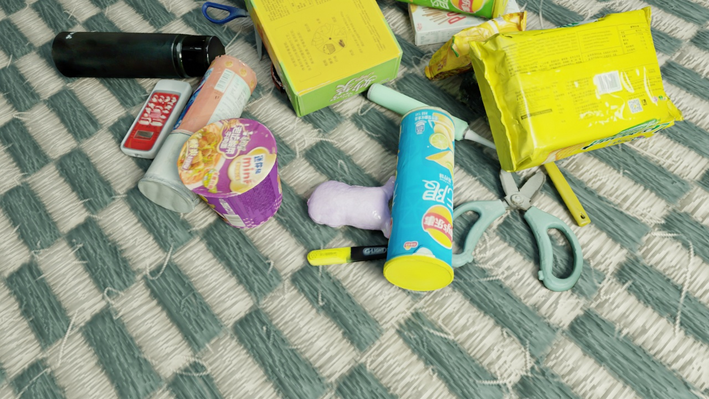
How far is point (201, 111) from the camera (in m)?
0.630
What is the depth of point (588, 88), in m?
0.555
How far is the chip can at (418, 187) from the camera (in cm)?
57.3
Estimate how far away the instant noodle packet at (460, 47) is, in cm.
66.2
